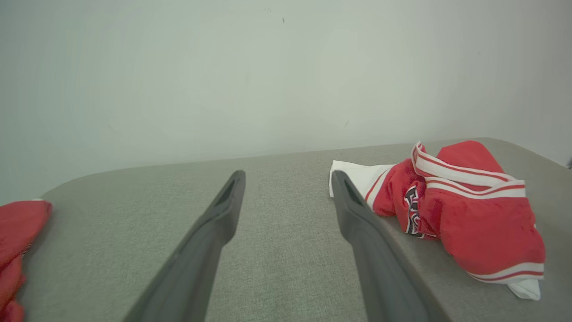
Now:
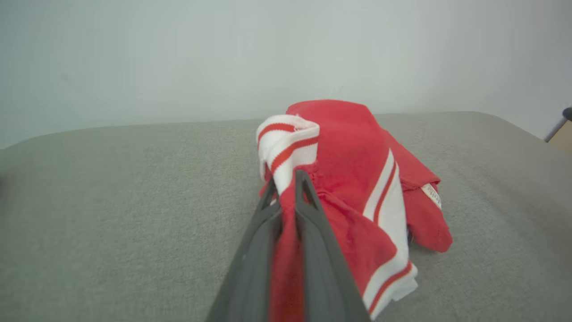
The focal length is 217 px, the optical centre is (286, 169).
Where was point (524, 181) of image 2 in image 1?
[532, 204]
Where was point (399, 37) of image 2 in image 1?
[398, 74]
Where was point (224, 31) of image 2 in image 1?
[240, 82]
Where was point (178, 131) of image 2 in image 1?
[199, 168]
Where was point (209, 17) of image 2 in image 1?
[227, 72]
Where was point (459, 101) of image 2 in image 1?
[469, 127]
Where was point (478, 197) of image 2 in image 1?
hidden
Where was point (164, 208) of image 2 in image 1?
[183, 234]
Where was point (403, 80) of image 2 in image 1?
[408, 111]
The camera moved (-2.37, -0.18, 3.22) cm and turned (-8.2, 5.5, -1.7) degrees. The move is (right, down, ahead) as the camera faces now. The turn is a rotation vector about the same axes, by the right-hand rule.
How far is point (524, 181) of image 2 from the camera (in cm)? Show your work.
In image 1: (532, 204)
Lens distortion: too large to triangulate
Estimated depth ≈ 30.4 cm
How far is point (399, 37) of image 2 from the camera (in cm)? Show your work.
In image 1: (398, 74)
Lens distortion: small
With the camera's turn undone = (398, 74) rotated by (8.2, -5.5, 1.7) degrees = (383, 43)
Shift in x = 383 - 399 = -16 px
Pixels from centre = 383 - 286 = 97 px
Depth = (focal length × move right - pixels from centre × move ahead) / shift = (217 × (-2.37) - 97 × 3.22) / (-16) = (-514.29 - 312.34) / (-16) = -826.63 / (-16) = 51.7 cm
